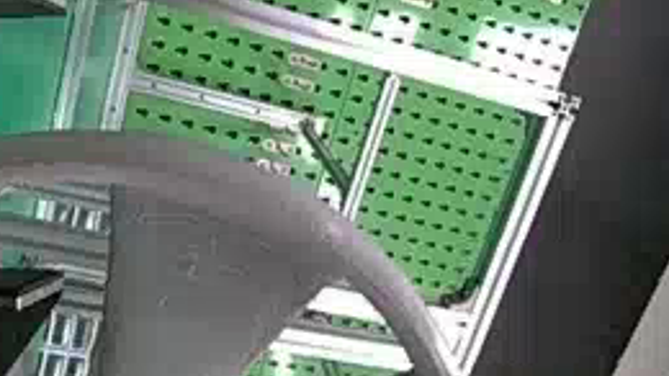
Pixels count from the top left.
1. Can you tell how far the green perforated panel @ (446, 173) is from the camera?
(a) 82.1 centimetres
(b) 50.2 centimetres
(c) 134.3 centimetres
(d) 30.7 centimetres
(c)
